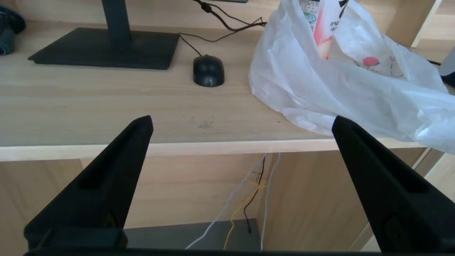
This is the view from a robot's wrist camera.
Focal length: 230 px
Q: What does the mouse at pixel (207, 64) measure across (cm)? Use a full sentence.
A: In reality, the mouse at pixel (207, 64) is 4.8 cm wide.
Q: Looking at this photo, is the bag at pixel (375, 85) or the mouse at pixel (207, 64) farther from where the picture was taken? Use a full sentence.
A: Of the bag at pixel (375, 85) and the mouse at pixel (207, 64), the more remote from the camera is the mouse.
